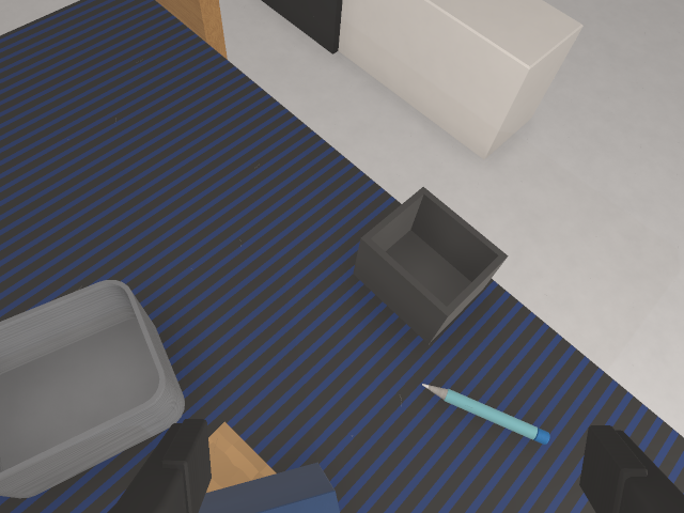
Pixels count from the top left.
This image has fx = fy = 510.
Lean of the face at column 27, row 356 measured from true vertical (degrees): 1
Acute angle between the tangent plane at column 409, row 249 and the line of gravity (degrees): 90
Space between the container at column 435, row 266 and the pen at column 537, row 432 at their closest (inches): 1.3
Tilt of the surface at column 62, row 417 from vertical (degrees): 90
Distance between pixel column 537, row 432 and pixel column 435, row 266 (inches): 5.9
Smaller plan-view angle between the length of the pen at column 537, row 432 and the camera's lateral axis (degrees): 23
